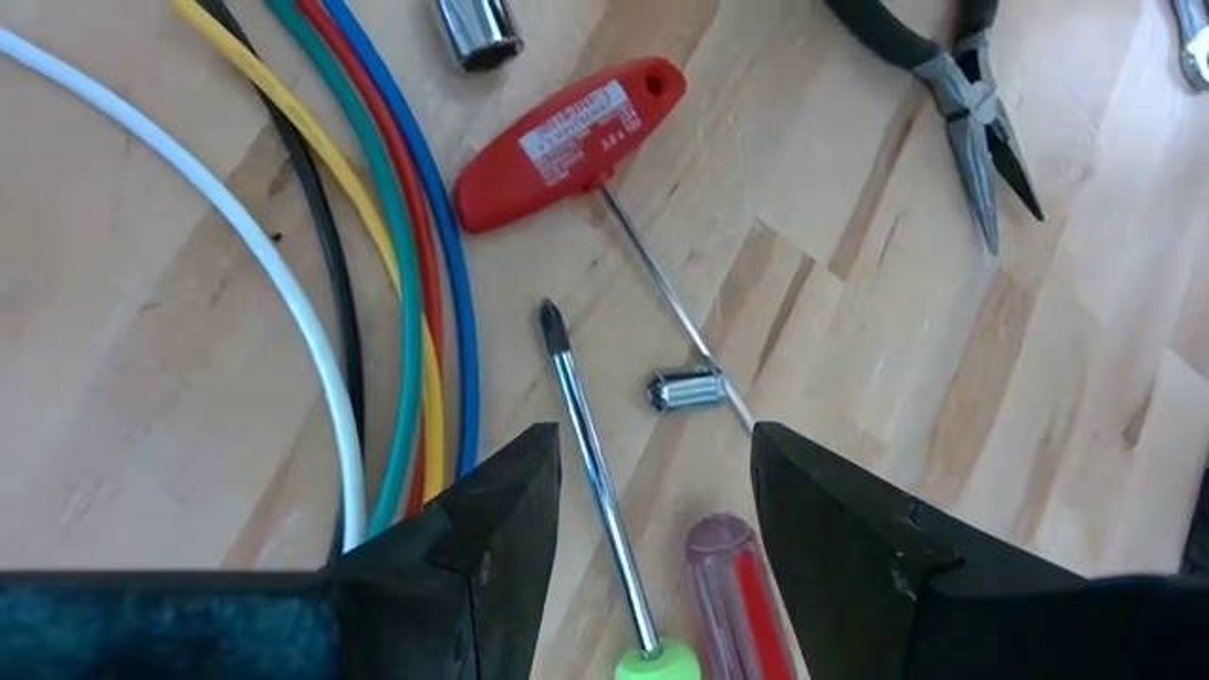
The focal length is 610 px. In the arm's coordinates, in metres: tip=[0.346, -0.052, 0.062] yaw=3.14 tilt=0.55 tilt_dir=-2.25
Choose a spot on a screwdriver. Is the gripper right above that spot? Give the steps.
Screwdriver: at (548, 161)
Spot straight below the gripper: (556, 427)
Gap right in the picture ≈ -0.007 m
Gap up in the picture ≈ 0.070 m
Picture right, in the arm's axes = (cos(yaw), sin(yaw)) = (cos(3.14), sin(3.14)) = (-1.000, 0.002)
Picture up, in the arm's axes = (-sin(yaw), cos(yaw)) = (-0.002, -1.000)
Move = gap right · picture right + gap up · picture up = -0.007 · (-1.000, 0.002) + 0.070 · (-0.002, -1.000) = (0.007, -0.070) m
Target = tip + move = (0.346, -0.052) + (0.007, -0.070) = (0.353, -0.122) m
Distance to move = √(0.007² + (-0.070)²) = 0.070 m
Lined up (within 0.02 m)? 0.070 ≥ 0.02, so no
